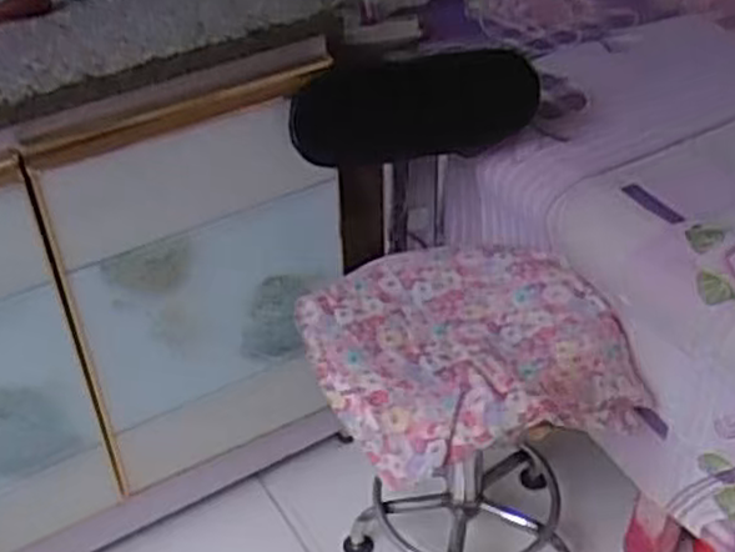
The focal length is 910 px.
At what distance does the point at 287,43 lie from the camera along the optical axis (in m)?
1.044

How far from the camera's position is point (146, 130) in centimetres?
102.3

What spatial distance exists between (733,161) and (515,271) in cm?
32.5

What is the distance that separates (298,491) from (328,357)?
1.525ft

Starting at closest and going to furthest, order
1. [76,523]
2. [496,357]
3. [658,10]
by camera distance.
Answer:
1. [496,357]
2. [76,523]
3. [658,10]

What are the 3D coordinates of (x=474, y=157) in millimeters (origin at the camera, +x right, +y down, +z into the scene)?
(150, -165, 1277)

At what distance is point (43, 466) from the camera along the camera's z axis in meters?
1.246

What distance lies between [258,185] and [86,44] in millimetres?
269

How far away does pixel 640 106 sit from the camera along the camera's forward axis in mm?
1333

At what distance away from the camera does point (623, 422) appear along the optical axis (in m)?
1.129

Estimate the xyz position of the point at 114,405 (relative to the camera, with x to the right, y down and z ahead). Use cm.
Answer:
(-35.7, 18.2, 126.6)

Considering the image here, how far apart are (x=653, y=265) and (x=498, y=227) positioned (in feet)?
0.826

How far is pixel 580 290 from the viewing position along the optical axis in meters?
1.188

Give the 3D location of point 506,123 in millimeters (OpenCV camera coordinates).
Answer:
(189, -209, 1247)

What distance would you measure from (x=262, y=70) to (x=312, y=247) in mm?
307

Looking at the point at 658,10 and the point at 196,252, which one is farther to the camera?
the point at 658,10

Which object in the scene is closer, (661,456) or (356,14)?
(661,456)

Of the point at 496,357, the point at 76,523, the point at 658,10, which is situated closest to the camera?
the point at 496,357

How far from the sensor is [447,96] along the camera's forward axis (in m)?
1.180

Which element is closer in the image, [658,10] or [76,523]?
[76,523]

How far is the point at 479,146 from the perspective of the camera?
1253 millimetres

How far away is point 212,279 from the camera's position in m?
1.225

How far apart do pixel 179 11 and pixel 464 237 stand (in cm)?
49.9
